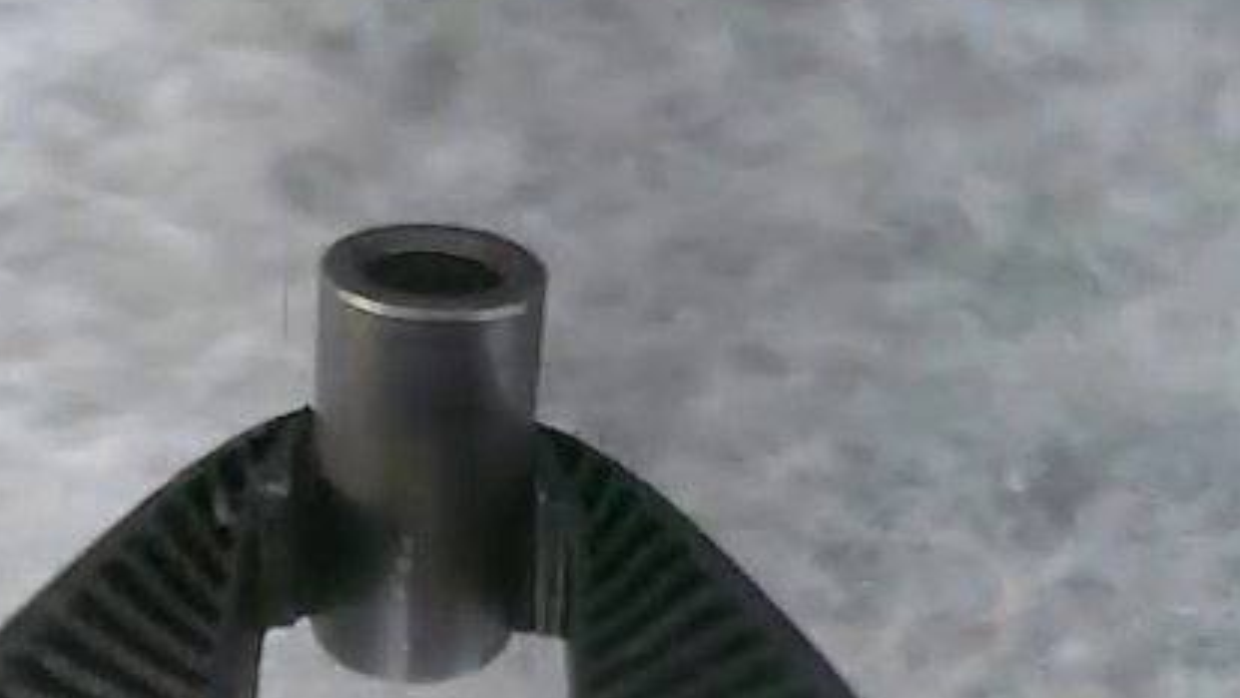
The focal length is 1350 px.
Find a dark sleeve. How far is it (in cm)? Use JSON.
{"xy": [426, 393], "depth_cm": 10.6}
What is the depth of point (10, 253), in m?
0.135
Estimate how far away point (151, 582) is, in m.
0.102
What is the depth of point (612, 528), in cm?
11.1
